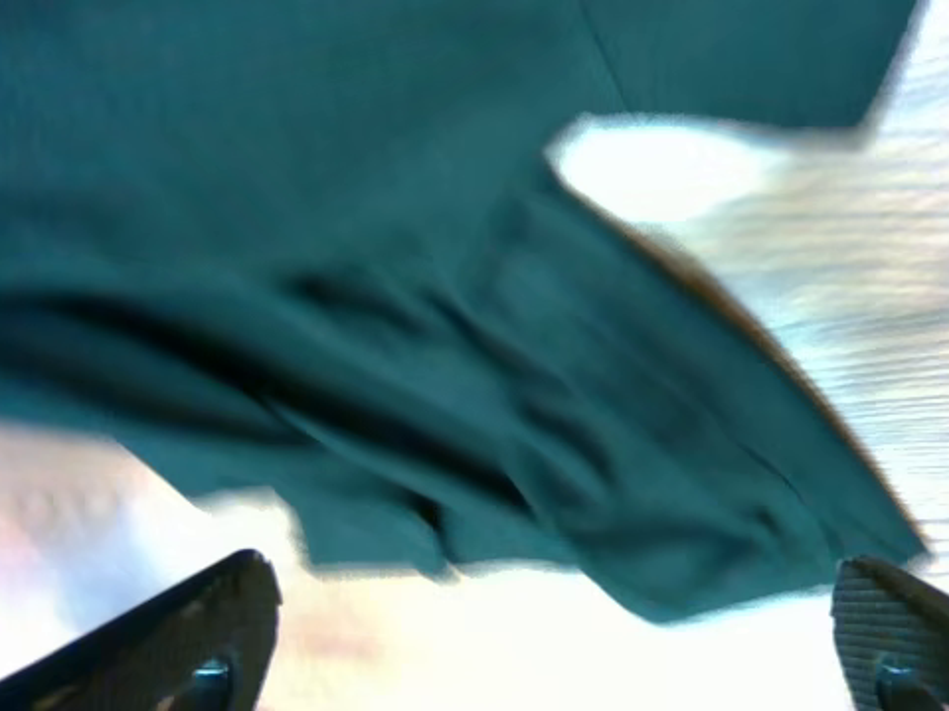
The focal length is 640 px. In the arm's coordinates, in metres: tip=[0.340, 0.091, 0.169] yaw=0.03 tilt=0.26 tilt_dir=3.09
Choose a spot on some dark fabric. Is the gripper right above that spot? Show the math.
Dark fabric: pixel (275, 275)
Spot straight below the gripper: (672, 267)
Error right in the image ≈ -0.181 m
Error up in the image ≈ -0.015 m
Image right, in the arm's axes = (cos(yaw), sin(yaw)) = (cos(0.03), sin(0.03)) = (1.000, 0.030)
Image up, in the arm's axes = (-sin(yaw), cos(yaw)) = (-0.030, 1.000)
Move = error right × image right + error up × image up = -0.181 × (1.000, 0.030) + (-0.015) × (-0.030, 1.000) = (-0.181, -0.020) m
Target = tip + move = (0.340, 0.091) + (-0.181, -0.020) = (0.159, 0.071) m
Length of the move = √((-0.181)² + (-0.020)²) = 0.182 m
Lined up (within 0.02 m)? 0.182 ≥ 0.02, so no
